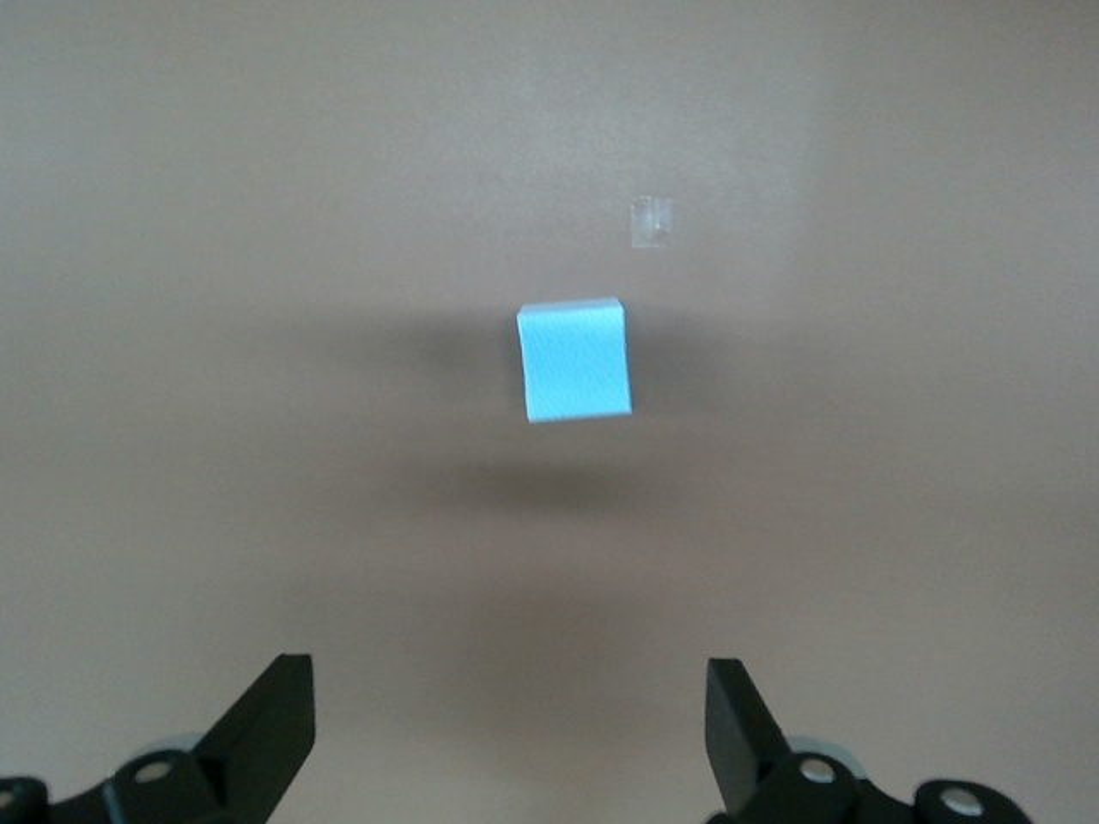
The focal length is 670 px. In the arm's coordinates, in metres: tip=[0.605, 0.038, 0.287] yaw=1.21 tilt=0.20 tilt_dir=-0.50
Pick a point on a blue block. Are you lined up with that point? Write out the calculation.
Blue block: pixel (574, 342)
Going straight down, the gripper lands at: (547, 414)
Error right in the image ~ 0.015 m
Error up in the image ~ 0.041 m
Image right, in the arm's axes = (cos(yaw), sin(yaw)) = (cos(1.21), sin(1.21)) = (0.353, 0.936)
Image up, in the arm's axes = (-sin(yaw), cos(yaw)) = (-0.936, 0.353)
Move = error right * image right + error up * image up = 0.015 * (0.353, 0.936) + 0.041 * (-0.936, 0.353) = (-0.033, 0.029) m
New position = tip + move = (0.605, 0.038) + (-0.033, 0.029) = (0.572, 0.067) m
Length of the move = sqrt((-0.033)**2 + 0.029**2) = 0.044 m
Lined up (within 0.02 m)? 0.044 >= 0.02, so no
